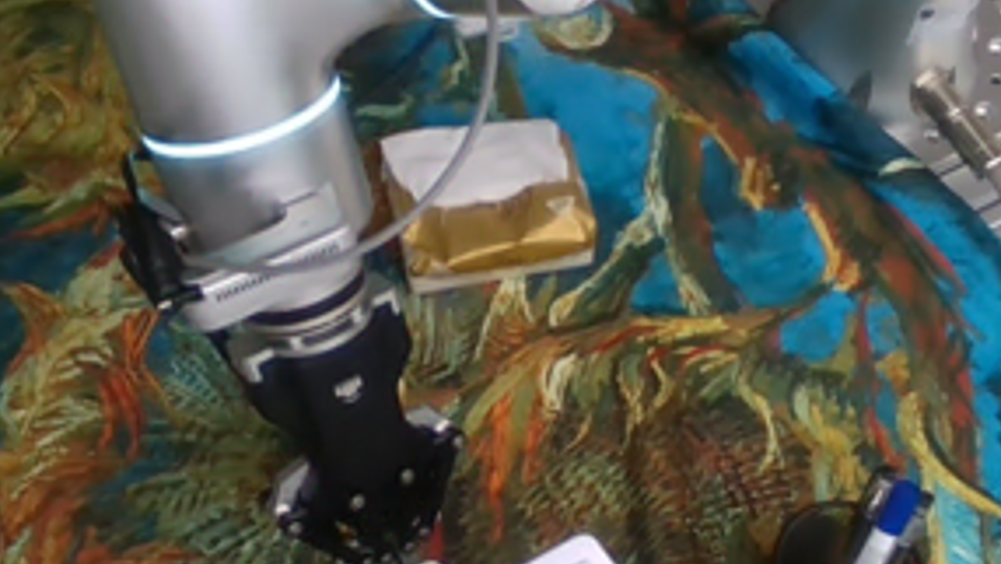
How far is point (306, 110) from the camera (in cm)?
76.1
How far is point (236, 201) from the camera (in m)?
0.767
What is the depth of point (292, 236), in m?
0.780
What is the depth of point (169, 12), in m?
0.716
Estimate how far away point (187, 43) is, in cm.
72.4
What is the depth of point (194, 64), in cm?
72.9
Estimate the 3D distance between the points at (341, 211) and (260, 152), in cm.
5.5
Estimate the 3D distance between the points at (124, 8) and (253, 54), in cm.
6.0
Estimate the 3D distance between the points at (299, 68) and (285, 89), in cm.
1.2
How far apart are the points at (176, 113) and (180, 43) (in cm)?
3.6
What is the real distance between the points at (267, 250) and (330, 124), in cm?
7.0
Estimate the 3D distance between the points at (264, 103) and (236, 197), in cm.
4.9
